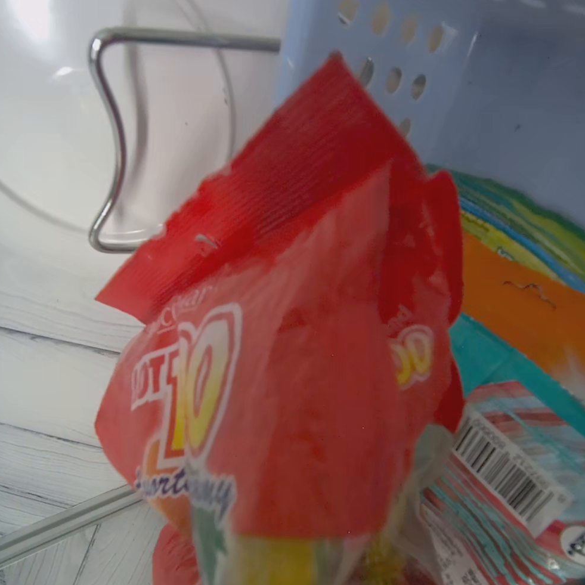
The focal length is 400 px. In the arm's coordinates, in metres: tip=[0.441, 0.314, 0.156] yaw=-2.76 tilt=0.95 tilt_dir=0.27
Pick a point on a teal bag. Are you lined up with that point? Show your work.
Teal bag: pixel (522, 474)
Where the gripper would land, going straight down: (466, 453)
Error right in the picture ~ 0.017 m
Error up in the picture ~ 0.001 m
Picture right, in the arm's axes = (cos(yaw), sin(yaw)) = (cos(-2.76), sin(-2.76)) = (-0.928, -0.372)
Picture up, in the arm's axes = (-sin(yaw), cos(yaw)) = (0.372, -0.928)
Move = error right * picture right + error up * picture up = 0.017 * (-0.928, -0.372) + 0.001 * (0.372, -0.928) = (-0.015, -0.007) m
New position = tip + move = (0.441, 0.314) + (-0.015, -0.007) = (0.426, 0.307) m
Length of the move = sqrt((-0.015)**2 + (-0.007)**2) = 0.017 m
Lined up (within 0.02 m)? 0.017 < 0.02, so yes
